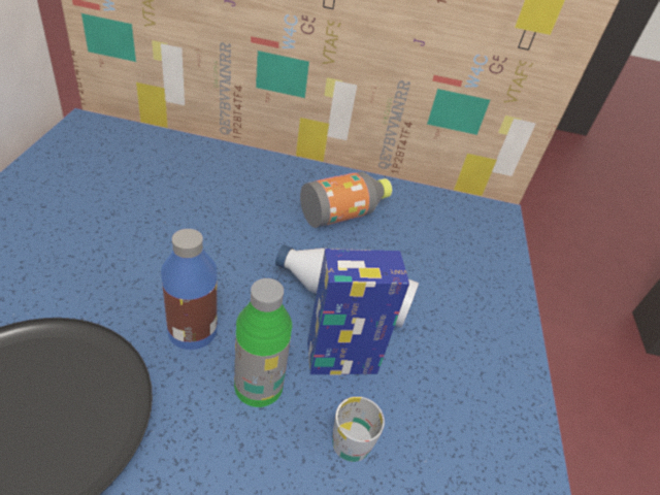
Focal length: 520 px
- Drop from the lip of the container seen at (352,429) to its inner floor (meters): 0.044
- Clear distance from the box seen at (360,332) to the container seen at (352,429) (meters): 0.059
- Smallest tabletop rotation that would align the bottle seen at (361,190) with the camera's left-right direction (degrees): 29
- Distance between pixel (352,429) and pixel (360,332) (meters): 0.103
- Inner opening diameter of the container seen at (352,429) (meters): 0.046
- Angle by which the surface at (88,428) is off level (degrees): 0
